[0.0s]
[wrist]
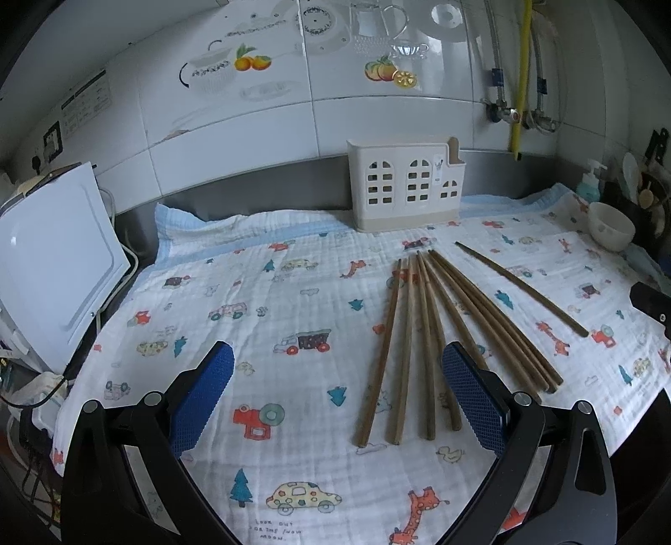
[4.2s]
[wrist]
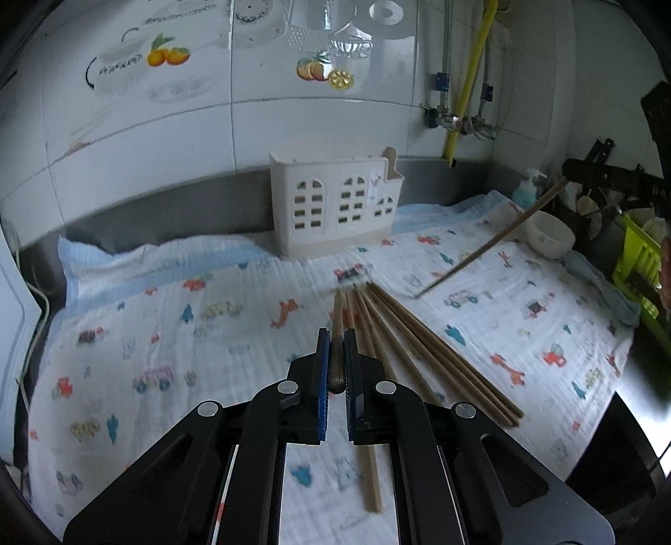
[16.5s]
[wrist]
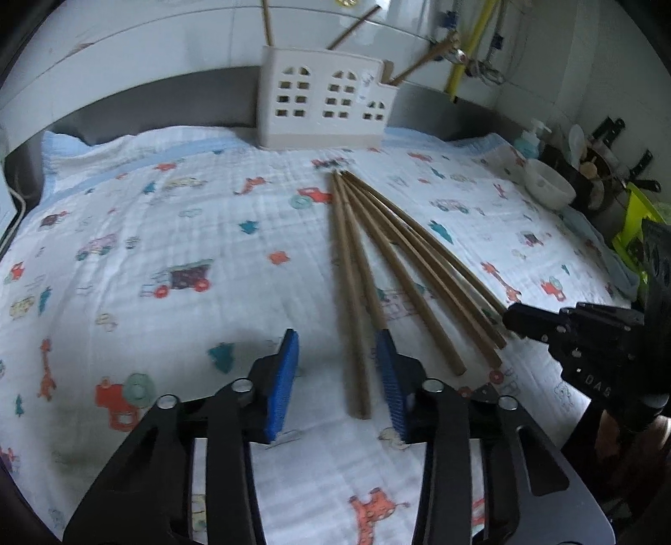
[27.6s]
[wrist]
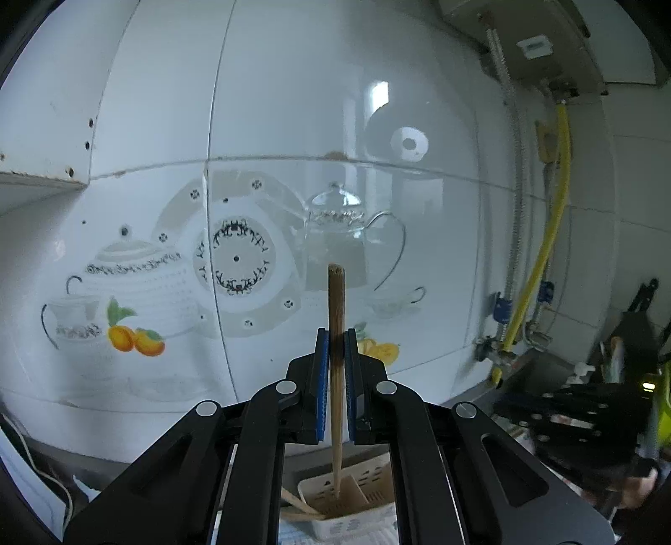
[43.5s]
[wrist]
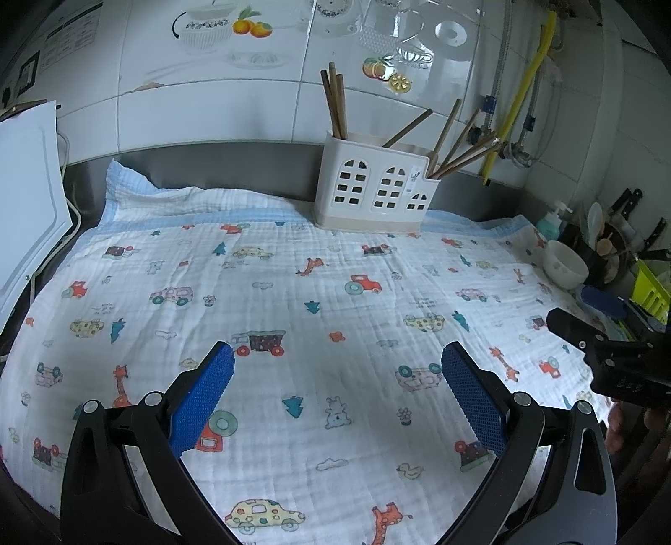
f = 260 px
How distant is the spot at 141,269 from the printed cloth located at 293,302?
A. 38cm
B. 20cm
B.
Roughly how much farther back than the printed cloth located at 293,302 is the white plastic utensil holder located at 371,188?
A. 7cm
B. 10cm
B.
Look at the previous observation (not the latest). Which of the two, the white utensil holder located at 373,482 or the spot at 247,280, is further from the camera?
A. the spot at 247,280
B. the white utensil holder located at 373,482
B.
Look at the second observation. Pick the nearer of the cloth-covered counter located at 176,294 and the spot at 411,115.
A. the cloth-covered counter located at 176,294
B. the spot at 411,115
A.
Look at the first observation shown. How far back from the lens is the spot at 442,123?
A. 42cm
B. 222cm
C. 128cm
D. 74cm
A.
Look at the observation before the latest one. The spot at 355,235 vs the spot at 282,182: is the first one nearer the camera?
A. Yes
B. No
B.
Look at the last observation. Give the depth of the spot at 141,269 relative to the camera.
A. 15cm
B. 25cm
B.
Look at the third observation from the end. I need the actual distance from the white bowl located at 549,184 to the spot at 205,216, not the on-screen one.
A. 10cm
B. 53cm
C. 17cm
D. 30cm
B.
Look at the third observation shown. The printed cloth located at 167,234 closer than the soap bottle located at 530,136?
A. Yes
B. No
A.
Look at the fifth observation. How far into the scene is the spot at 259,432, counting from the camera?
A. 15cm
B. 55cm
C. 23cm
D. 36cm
A.
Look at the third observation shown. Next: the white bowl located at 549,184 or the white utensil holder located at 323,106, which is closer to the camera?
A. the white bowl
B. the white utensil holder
B.
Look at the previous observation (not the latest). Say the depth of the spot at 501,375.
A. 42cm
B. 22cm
A.
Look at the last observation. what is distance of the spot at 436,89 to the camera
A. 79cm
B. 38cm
B.
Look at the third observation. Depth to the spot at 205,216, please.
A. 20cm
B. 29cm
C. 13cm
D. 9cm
A.
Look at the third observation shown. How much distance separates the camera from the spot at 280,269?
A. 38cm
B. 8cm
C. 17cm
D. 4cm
C.
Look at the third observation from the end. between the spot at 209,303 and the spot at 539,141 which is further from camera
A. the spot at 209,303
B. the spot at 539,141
B.
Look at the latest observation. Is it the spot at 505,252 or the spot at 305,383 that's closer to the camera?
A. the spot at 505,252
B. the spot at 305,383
B.
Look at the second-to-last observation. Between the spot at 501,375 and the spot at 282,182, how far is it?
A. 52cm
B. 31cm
A.
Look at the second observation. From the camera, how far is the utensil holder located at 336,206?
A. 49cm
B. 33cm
B.
